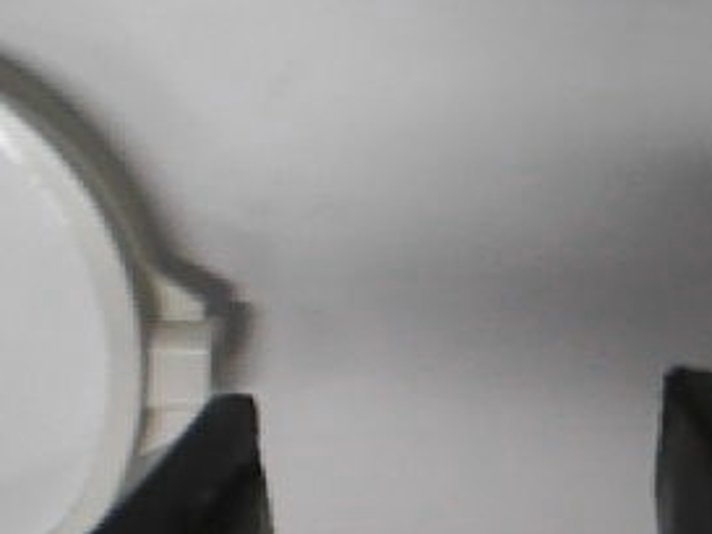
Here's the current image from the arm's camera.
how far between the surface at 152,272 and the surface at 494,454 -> 7.4 cm
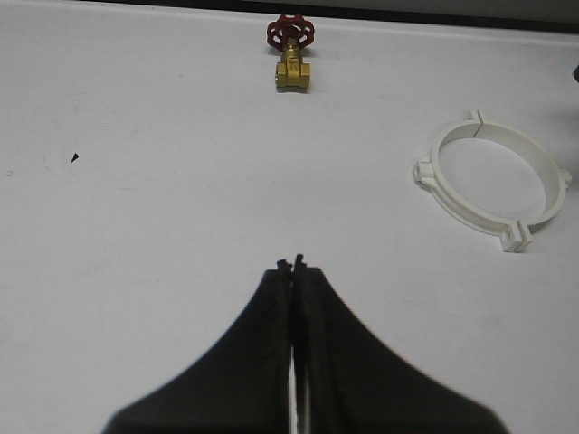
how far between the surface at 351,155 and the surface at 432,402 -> 37.3 cm
